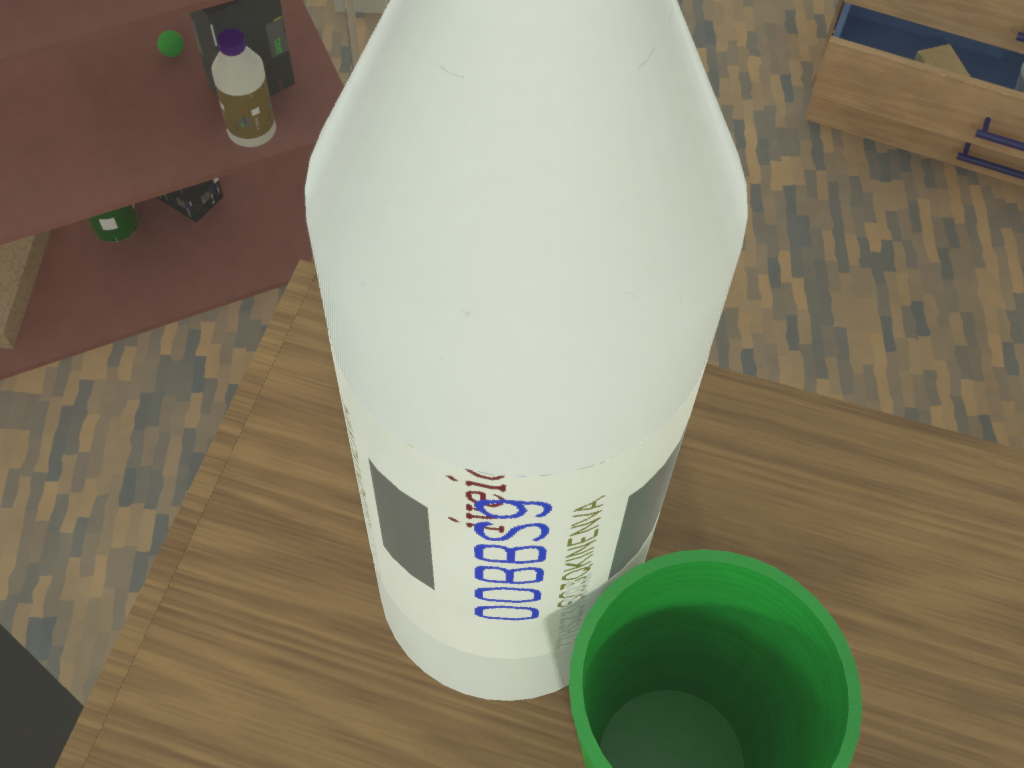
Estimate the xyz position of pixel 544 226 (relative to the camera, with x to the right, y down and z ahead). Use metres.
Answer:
(0.005, -0.023, 0.182)

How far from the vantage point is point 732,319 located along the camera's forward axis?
176.2cm

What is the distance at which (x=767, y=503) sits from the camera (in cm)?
39.3

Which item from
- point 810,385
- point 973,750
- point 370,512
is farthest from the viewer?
point 810,385

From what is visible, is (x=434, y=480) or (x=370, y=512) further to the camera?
(x=370, y=512)

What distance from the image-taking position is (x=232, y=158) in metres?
1.537

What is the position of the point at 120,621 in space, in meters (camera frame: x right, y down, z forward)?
(-0.473, 0.287, 1.529)

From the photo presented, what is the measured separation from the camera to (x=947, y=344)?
1750 mm

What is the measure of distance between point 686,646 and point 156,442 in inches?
55.40

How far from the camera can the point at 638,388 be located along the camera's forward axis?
0.212 metres

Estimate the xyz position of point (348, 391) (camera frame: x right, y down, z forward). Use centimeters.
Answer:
(-3.1, 0.1, 24.1)

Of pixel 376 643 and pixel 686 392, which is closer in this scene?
pixel 686 392

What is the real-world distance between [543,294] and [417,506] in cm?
8.1

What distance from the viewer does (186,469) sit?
163.0cm

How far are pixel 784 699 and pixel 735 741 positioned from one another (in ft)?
0.126

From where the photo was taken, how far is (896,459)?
40.2 cm

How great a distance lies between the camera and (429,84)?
0.175 m

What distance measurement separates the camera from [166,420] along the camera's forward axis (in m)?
1.664

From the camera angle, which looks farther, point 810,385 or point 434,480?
point 810,385

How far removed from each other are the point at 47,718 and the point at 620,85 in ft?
3.766

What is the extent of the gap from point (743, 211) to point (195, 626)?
22.8cm

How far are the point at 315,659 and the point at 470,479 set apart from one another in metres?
0.153

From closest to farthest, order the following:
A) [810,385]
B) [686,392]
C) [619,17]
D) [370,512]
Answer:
[619,17]
[686,392]
[370,512]
[810,385]
